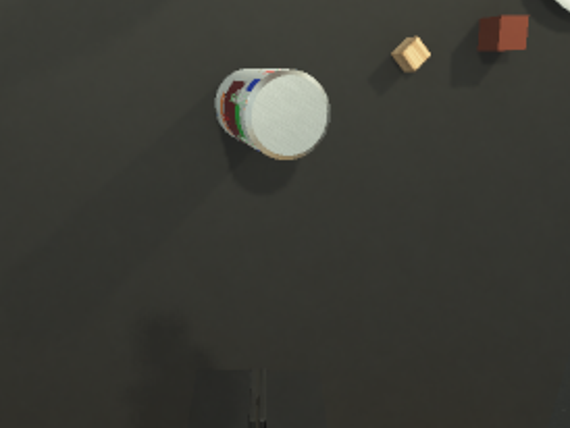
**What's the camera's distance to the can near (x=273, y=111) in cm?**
Its depth is about 39.7cm.

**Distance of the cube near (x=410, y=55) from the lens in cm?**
52.6cm, roughly.

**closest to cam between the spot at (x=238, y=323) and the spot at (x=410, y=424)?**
The spot at (x=238, y=323) is nearer.

